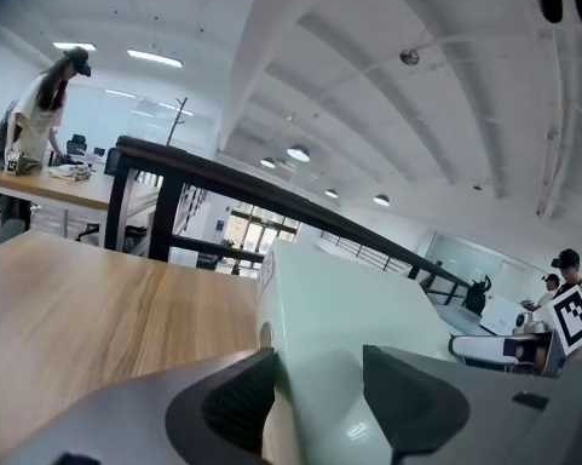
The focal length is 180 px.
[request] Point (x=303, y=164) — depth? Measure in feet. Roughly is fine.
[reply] about 24 feet
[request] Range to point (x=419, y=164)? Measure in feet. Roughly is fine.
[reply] about 15 feet
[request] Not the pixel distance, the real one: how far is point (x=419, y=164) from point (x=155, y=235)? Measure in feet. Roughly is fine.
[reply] about 21 feet
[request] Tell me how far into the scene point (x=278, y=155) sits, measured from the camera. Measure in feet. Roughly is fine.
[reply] about 23 feet
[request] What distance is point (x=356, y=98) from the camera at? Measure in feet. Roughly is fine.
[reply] about 11 feet
